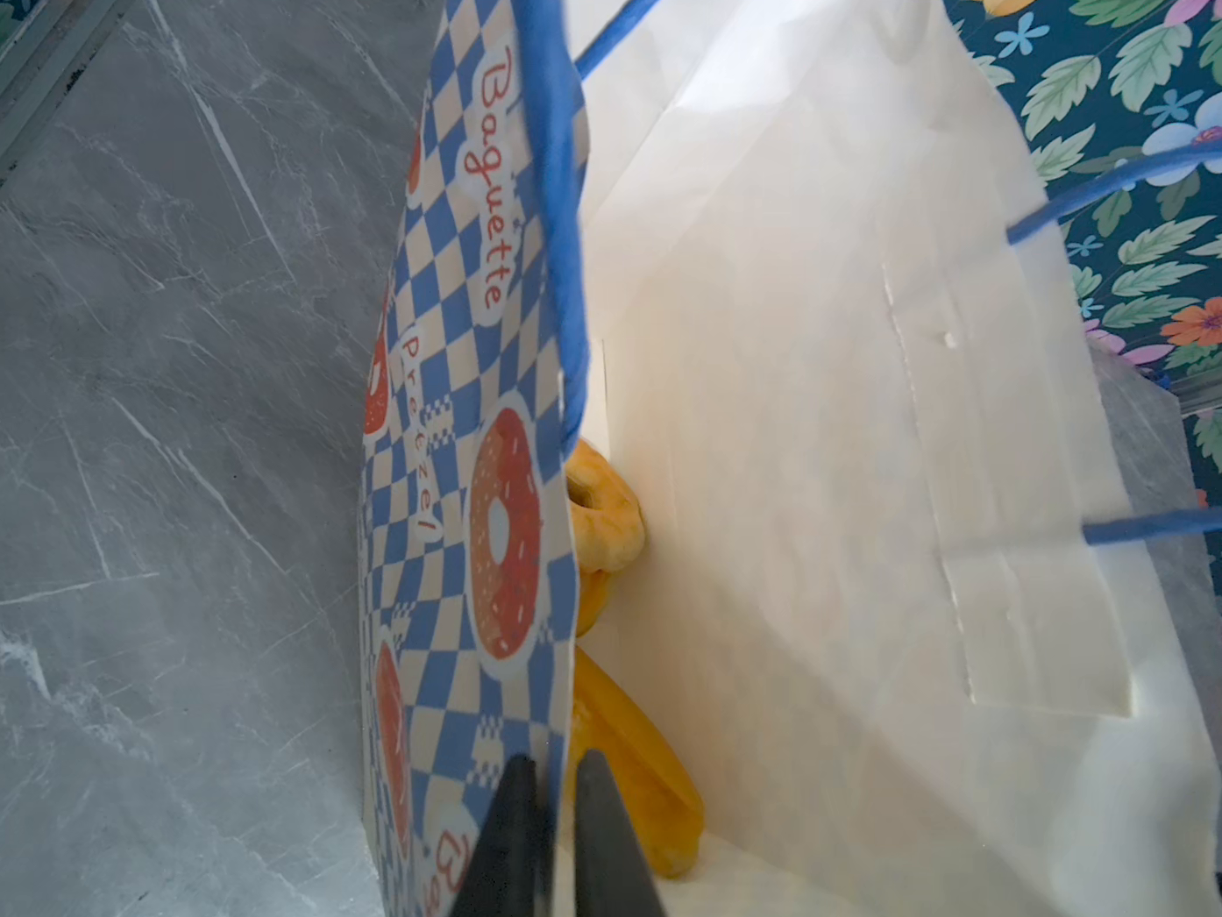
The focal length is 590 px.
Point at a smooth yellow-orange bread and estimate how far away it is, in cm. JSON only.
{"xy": [608, 529], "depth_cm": 27.4}
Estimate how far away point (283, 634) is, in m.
0.305
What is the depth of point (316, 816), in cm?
28.8
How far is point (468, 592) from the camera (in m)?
0.103
